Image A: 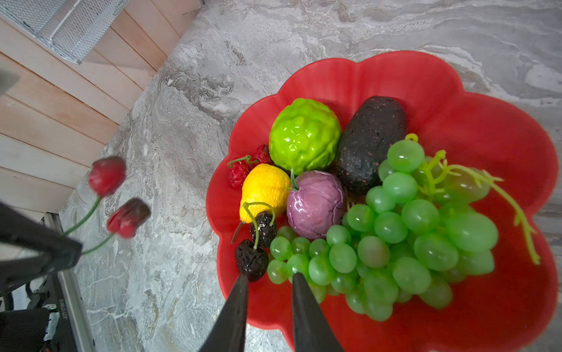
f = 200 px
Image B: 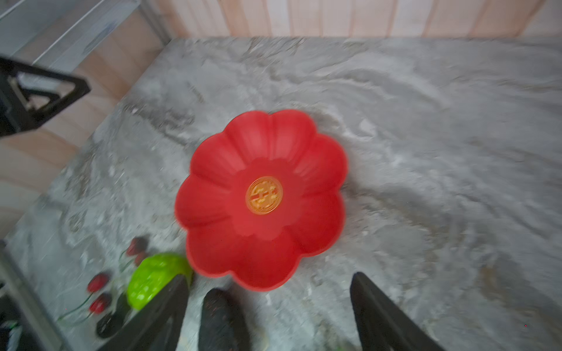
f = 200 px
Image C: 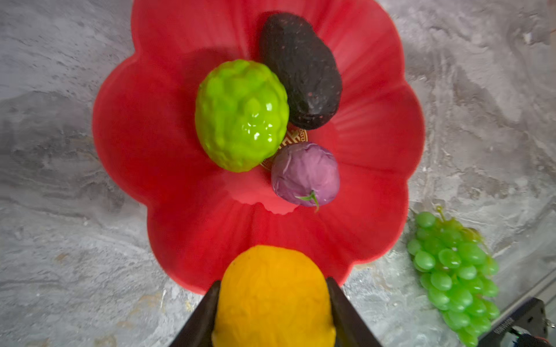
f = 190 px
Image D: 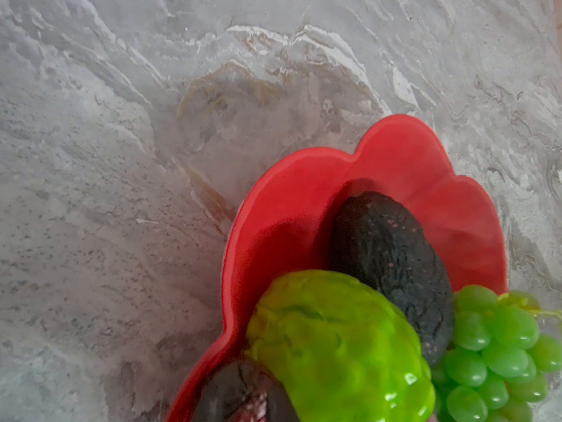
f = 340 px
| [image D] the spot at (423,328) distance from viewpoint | 17.0 cm |
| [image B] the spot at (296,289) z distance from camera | 25.2 cm |
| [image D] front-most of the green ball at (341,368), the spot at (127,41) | the green ball at (341,368) |
